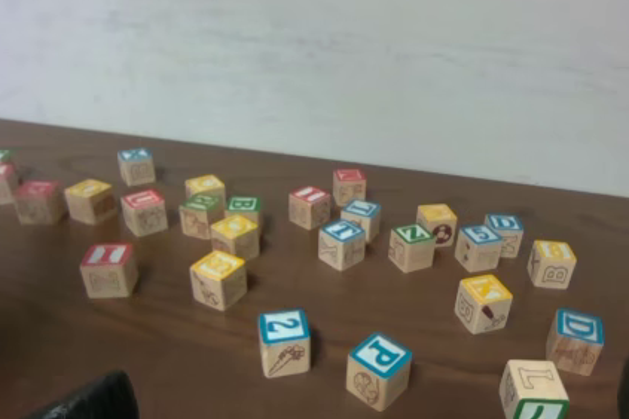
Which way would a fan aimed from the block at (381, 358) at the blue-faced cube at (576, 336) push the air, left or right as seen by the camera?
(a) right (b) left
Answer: (a) right
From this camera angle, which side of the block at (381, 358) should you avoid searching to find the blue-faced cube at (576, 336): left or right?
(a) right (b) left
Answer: (b) left
